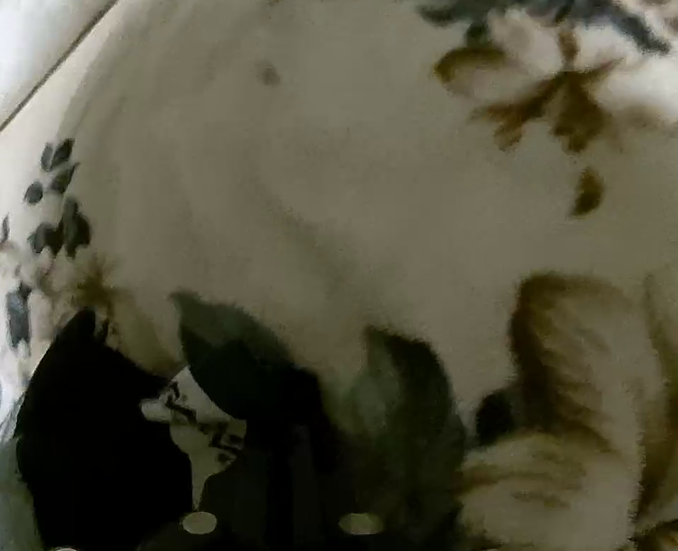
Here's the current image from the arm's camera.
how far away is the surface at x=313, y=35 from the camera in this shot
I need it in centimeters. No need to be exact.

16

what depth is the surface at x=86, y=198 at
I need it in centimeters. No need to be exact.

20

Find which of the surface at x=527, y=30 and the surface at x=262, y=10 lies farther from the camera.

surface at x=262, y=10

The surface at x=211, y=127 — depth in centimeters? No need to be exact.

17

